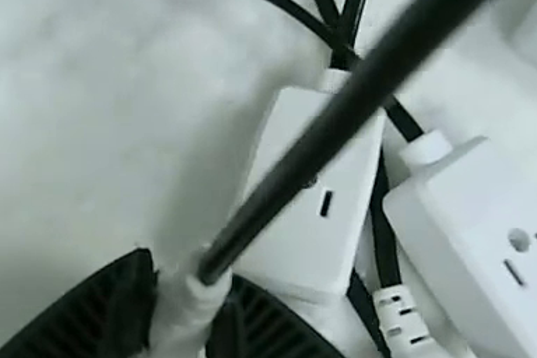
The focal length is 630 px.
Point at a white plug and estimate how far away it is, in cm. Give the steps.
Pixel: (169, 353)
Endpoints: (154, 310), (210, 329)
Size in the image = √((210 − 154)² + (329 − 310)²) = 59 px
Real size ≈ 1.2 cm
Depth = focal length × real size ÷ size in the image = 630 × 1.2 ÷ 59 = 12.8 cm
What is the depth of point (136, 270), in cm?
12.9
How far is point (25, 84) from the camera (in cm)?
16.3
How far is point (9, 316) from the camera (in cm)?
15.2
